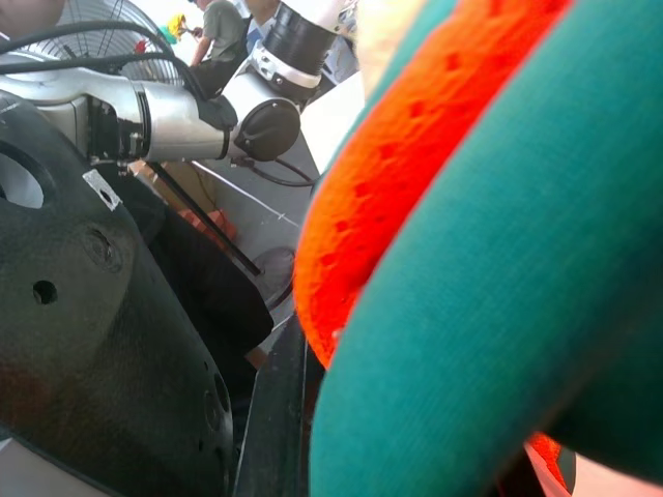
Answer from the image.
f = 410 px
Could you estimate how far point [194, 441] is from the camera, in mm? 219 millimeters
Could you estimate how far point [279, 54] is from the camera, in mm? 344 millimeters
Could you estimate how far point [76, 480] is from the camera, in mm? 144 millimeters
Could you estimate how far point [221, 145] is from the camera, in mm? 359 millimeters
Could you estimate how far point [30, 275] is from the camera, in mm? 157 millimeters
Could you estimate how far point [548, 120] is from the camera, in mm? 42 millimeters
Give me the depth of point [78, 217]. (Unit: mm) 200 millimeters
